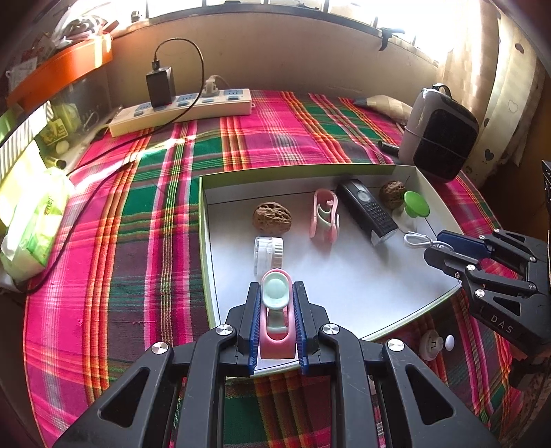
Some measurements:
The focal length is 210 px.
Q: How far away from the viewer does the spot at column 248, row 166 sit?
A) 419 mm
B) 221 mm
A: B
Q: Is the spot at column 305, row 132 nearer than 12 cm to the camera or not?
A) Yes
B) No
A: B
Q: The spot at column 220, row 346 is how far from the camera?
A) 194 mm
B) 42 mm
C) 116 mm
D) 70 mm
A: D
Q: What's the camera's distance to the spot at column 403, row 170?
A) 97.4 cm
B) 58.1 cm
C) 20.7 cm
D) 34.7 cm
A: C
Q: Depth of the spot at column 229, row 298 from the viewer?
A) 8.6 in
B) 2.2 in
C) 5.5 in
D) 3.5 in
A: C
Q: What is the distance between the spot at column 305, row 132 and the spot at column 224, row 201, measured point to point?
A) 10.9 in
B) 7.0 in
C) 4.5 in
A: B
